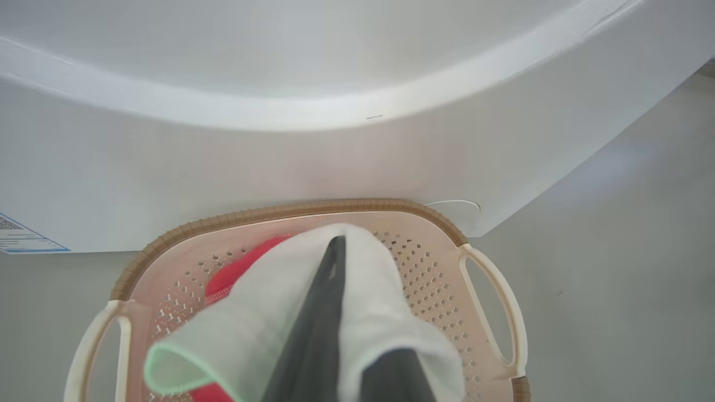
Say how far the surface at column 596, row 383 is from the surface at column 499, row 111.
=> ~0.408m
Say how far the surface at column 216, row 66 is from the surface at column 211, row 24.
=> ~0.021m
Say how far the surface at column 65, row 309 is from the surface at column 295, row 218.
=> ~0.301m
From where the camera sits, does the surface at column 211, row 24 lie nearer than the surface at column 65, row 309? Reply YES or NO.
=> YES
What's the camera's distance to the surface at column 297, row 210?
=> ~0.238m
